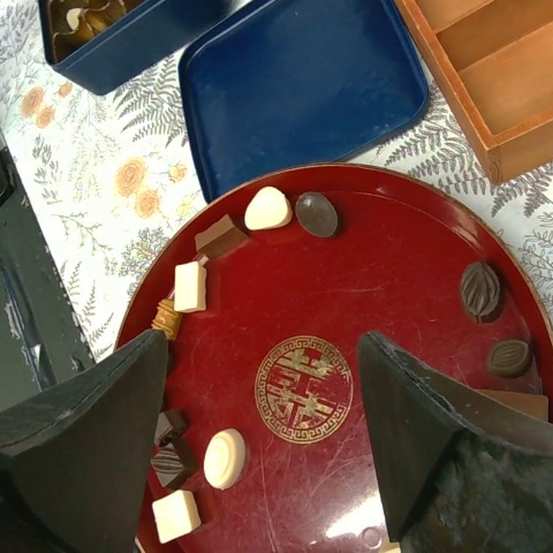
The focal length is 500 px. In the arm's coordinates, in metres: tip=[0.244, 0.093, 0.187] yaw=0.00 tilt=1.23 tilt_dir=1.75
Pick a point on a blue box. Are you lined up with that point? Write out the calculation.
Blue box: pixel (166, 23)
Going straight down, the gripper lands at: (399, 394)
Gap right in the picture ≈ -0.173 m
Gap up in the picture ≈ 0.332 m
Picture right, in the arm's axes = (cos(yaw), sin(yaw)) = (cos(0.00), sin(0.00)) = (1.000, 0.000)
Picture up, in the arm's axes = (-sin(yaw), cos(yaw)) = (0.000, 1.000)
Move = gap right × picture right + gap up × picture up = -0.173 × (1.000, 0.000) + 0.332 × (0.000, 1.000) = (-0.173, 0.332) m
New position = tip + move = (0.244, 0.093) + (-0.173, 0.332) = (0.071, 0.425) m
Distance to move = √((-0.173)² + 0.332²) = 0.374 m
Lined up (within 0.02 m)? 0.374 ≥ 0.02, so no
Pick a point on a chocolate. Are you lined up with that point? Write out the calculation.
Chocolate: pixel (172, 463)
Going straight down, the gripper lands at: (399, 394)
Gap right in the picture ≈ -0.156 m
Gap up in the picture ≈ -0.042 m
Picture right, in the arm's axes = (cos(yaw), sin(yaw)) = (cos(0.00), sin(0.00)) = (1.000, 0.000)
Picture up, in the arm's axes = (-sin(yaw), cos(yaw)) = (0.000, 1.000)
Move = gap right × picture right + gap up × picture up = -0.156 × (1.000, 0.000) + (-0.042) × (0.000, 1.000) = (-0.156, -0.042) m
New position = tip + move = (0.244, 0.093) + (-0.156, -0.042) = (0.088, 0.051) m
Distance to move = √((-0.156)² + (-0.042)²) = 0.162 m
Lined up (within 0.02 m)? 0.162 ≥ 0.02, so no
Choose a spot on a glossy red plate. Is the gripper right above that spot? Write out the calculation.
Glossy red plate: pixel (304, 290)
Going straight down, the gripper lands at: (399, 394)
Gap right in the picture ≈ -0.059 m
Gap up in the picture ≈ 0.073 m
Picture right, in the arm's axes = (cos(yaw), sin(yaw)) = (cos(0.00), sin(0.00)) = (1.000, 0.000)
Picture up, in the arm's axes = (-sin(yaw), cos(yaw)) = (0.000, 1.000)
Move = gap right × picture right + gap up × picture up = -0.059 × (1.000, 0.000) + 0.073 × (0.000, 1.000) = (-0.059, 0.073) m
New position = tip + move = (0.244, 0.093) + (-0.059, 0.073) = (0.185, 0.166) m
Distance to move = √((-0.059)² + 0.073²) = 0.094 m
Lined up (within 0.02 m)? 0.094 ≥ 0.02, so no
